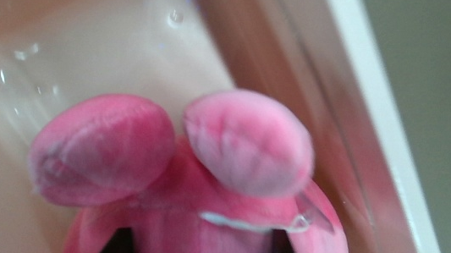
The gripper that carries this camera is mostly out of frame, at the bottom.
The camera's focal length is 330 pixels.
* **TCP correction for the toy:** Left: 0.0 centimeters, up: 2.7 centimeters
